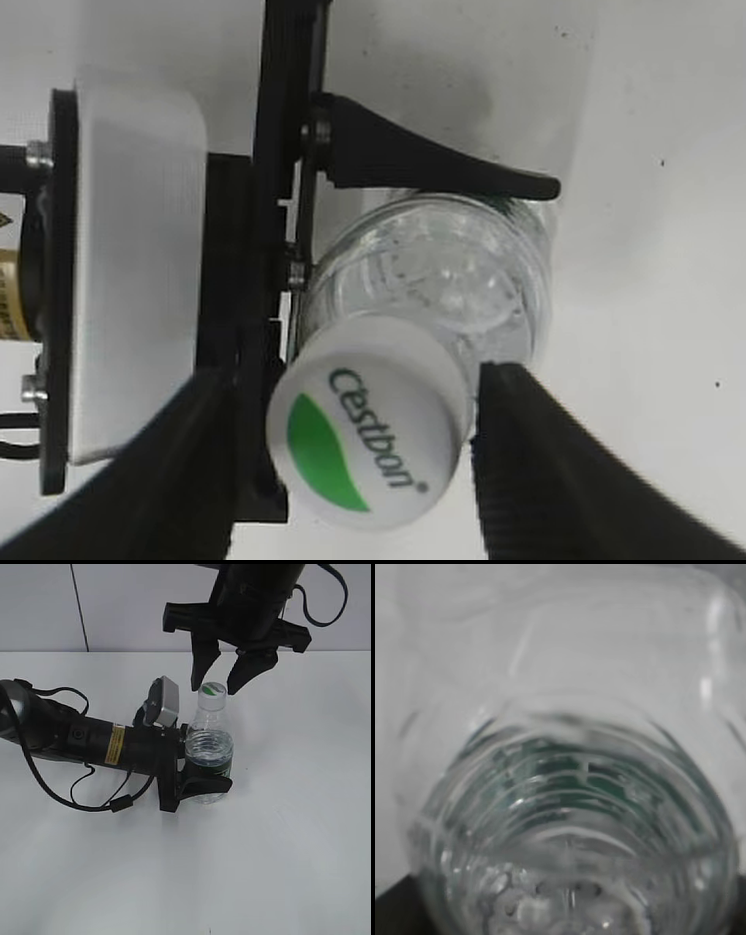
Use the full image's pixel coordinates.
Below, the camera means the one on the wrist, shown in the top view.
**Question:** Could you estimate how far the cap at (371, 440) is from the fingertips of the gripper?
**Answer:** 6 millimeters

